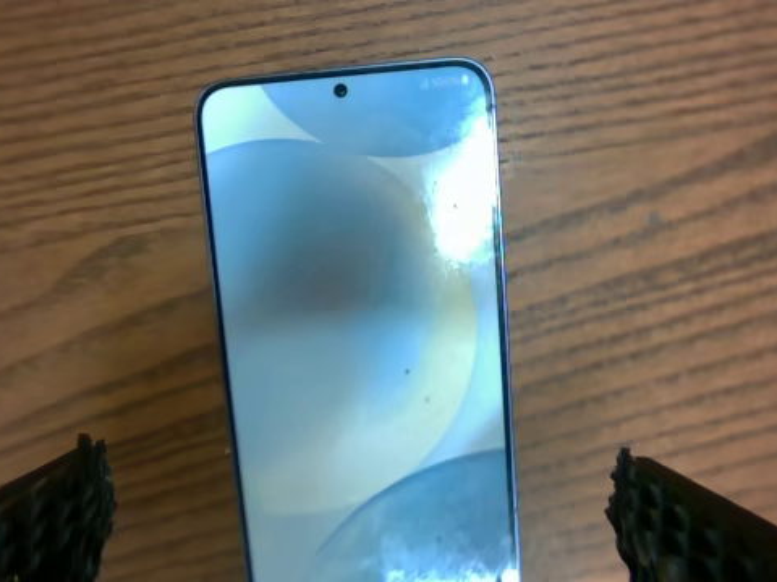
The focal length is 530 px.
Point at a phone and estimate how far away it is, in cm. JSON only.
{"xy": [347, 152], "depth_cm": 13.3}
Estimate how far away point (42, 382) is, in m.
0.150
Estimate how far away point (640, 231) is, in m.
0.142
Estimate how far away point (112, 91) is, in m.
0.141
